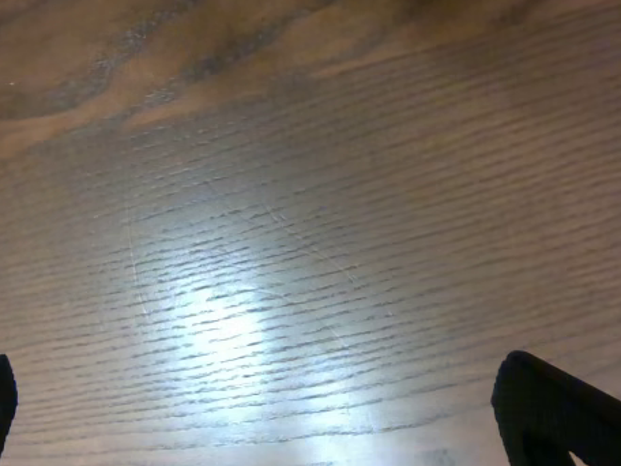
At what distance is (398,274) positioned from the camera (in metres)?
0.192

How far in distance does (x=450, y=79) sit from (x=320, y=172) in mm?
57

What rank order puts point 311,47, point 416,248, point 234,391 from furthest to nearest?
1. point 234,391
2. point 416,248
3. point 311,47

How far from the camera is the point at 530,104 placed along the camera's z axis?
0.170 meters

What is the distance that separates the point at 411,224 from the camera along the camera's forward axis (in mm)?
185

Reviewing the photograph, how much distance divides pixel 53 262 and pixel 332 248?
0.415 feet

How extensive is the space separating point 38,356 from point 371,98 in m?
0.197

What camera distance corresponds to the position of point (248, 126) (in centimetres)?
17.1

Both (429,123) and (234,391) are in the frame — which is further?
(234,391)

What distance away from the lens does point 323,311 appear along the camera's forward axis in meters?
0.198

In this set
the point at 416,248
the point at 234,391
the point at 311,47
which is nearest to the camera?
the point at 311,47

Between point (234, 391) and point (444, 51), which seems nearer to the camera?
point (444, 51)

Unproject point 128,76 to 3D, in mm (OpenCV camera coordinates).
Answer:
(-71, -61, 165)

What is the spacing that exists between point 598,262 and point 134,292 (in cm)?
19.5

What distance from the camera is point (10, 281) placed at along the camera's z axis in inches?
7.60

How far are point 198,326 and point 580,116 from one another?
0.175 metres

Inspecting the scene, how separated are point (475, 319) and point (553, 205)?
0.056 meters

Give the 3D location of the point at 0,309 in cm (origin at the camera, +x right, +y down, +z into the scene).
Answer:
(-15.1, 3.8, 19.8)

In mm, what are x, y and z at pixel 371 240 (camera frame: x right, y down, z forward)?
(24, 3, 187)

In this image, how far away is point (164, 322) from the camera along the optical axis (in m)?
0.200

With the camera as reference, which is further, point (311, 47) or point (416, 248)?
point (416, 248)

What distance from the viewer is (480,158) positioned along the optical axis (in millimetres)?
177

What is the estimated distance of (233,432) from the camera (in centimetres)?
22.0
